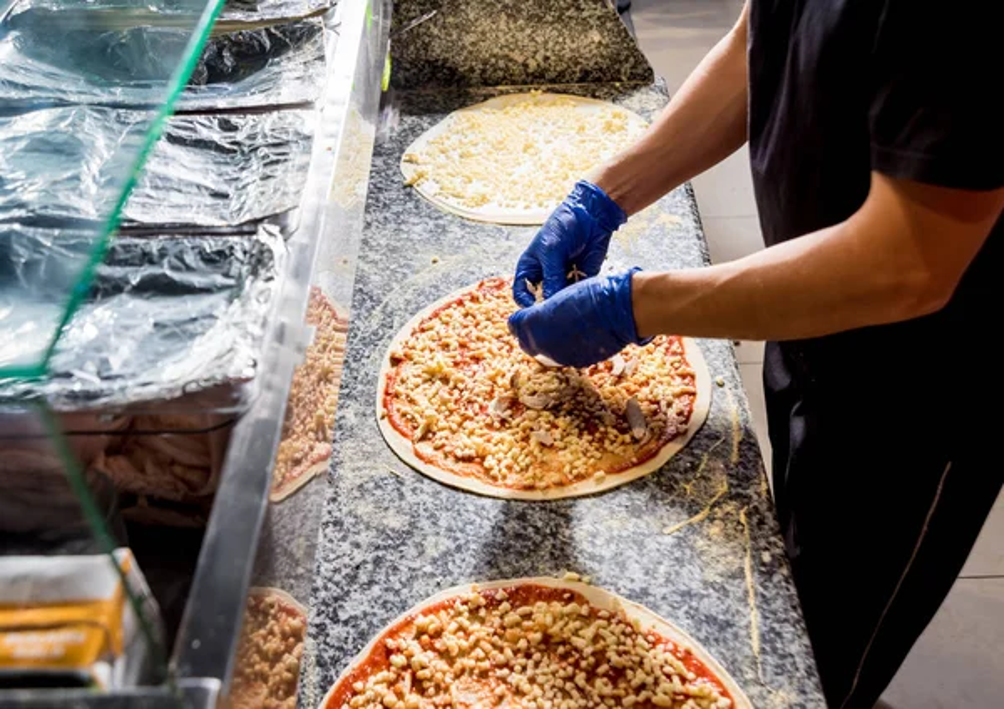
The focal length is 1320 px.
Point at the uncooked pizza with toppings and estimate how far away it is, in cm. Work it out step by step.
Pixel: (531, 405)
Edge pixels: (380, 388), (701, 422)
Apparent size = √((701 - 380)² + (422 - 388)²) = 323 px
Physical size ≈ 33.1 cm
Depth = focal length × physical size / apparent size = 1320 × 33.1 / 323 = 135.3 cm
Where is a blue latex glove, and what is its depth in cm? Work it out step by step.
Pixel: (581, 321)
Edge pixels: (519, 340), (633, 308)
Apparent size = √((633 - 519)² + (340 - 308)²) = 118 px
Physical size ≈ 11.2 cm
Depth = focal length × physical size / apparent size = 1320 × 11.2 / 118 = 125.3 cm
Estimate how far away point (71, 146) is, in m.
1.078
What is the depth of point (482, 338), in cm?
144.4
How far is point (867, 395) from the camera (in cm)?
124.1
